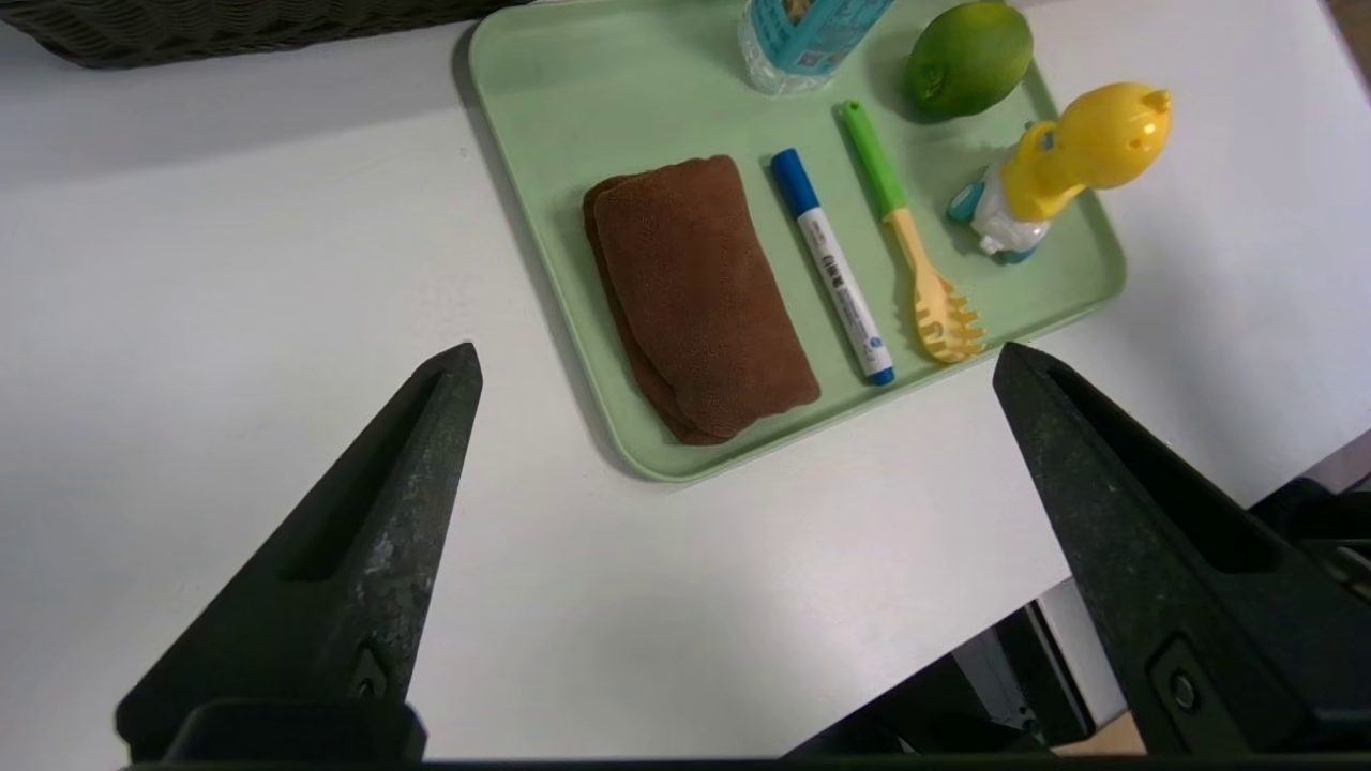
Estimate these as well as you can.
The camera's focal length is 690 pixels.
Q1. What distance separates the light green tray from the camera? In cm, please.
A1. About 38.0 cm

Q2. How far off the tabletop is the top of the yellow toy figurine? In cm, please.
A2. About 11.9 cm

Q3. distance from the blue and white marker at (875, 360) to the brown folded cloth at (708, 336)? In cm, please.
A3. About 11.5 cm

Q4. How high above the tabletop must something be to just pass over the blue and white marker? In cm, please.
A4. About 1.9 cm

